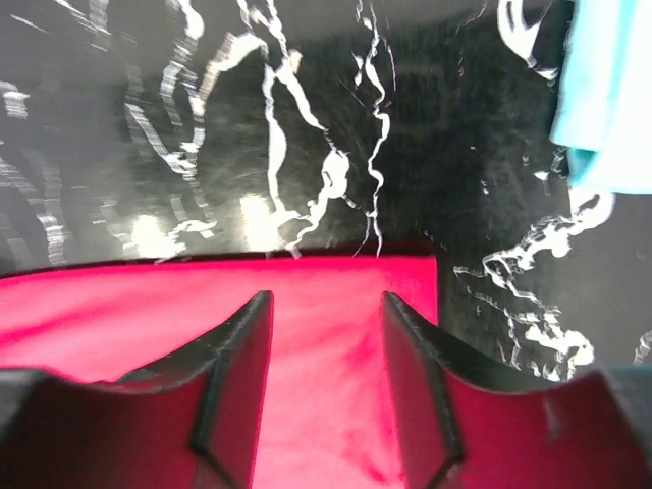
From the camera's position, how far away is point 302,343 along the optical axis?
0.677 ft

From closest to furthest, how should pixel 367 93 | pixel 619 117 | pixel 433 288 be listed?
pixel 619 117 < pixel 367 93 < pixel 433 288

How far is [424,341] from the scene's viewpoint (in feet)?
0.312

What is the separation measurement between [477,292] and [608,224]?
60 millimetres

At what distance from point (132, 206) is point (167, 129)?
44mm

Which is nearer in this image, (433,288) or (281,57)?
(281,57)

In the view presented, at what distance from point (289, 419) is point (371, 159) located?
5.91 inches

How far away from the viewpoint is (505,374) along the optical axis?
0.073 m

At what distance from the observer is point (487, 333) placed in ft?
0.626

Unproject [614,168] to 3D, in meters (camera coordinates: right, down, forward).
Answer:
(0.102, -0.029, 0.141)

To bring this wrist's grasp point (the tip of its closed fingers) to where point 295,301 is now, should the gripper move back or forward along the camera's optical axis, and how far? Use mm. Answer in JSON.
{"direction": "forward", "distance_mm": 50}

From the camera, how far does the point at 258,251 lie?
0.196 m

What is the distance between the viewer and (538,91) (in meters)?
0.152

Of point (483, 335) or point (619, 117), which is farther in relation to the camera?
point (483, 335)

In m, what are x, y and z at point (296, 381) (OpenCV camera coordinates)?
(-0.018, 0.072, 0.215)

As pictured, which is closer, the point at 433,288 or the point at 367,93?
the point at 367,93

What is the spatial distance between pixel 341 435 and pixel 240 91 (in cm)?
18.5

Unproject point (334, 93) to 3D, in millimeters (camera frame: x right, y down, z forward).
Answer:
(2, -64, 165)

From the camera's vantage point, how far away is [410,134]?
16.6 centimetres

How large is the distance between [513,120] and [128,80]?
0.166 meters

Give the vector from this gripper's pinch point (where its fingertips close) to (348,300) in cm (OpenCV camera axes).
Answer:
(1.1, 0.6, 4.6)

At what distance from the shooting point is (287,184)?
0.182 meters

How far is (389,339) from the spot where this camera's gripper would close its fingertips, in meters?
0.028

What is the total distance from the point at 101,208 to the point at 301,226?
4.13 inches

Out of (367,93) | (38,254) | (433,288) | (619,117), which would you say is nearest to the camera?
(619,117)

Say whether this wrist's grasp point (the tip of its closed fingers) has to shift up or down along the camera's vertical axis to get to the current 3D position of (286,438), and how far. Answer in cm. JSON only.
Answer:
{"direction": "down", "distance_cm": 9.3}

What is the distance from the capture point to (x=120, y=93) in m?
0.180
